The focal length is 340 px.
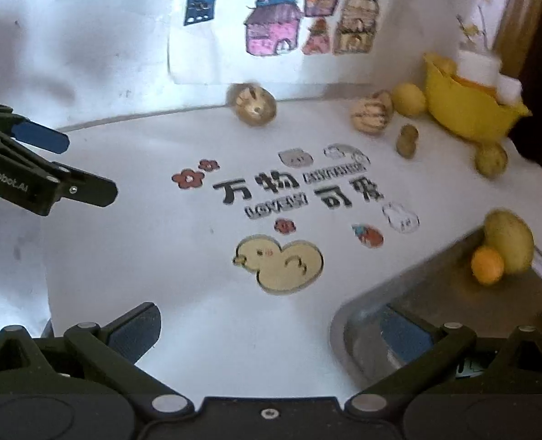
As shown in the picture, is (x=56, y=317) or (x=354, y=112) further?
(x=354, y=112)

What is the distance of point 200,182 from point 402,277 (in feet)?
0.665

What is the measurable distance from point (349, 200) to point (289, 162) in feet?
0.264

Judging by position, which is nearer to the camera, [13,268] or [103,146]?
[103,146]

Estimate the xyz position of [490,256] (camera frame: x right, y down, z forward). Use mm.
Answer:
(204, 33, 269)

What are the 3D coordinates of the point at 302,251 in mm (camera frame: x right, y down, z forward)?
(26, 26, 281)

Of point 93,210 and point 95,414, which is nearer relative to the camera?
point 95,414

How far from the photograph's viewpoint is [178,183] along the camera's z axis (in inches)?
12.56

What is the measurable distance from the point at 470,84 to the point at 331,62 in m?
0.240

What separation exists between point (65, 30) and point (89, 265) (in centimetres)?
25.5

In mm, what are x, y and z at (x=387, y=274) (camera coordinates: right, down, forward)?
(100, 47, 277)

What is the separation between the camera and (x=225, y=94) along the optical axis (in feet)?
1.424

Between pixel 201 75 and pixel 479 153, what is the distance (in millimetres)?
399

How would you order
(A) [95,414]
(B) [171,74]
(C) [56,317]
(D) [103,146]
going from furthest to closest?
1. (B) [171,74]
2. (D) [103,146]
3. (C) [56,317]
4. (A) [95,414]

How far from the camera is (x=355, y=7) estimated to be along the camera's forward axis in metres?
0.414

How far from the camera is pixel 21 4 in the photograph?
225 mm

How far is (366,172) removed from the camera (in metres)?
0.384

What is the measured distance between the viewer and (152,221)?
11.02 inches

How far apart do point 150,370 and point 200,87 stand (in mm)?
344

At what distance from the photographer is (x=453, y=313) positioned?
9.95 inches

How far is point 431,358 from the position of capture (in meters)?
0.070

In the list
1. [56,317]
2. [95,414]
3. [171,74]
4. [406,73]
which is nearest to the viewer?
[95,414]

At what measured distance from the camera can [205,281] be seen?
0.246 meters
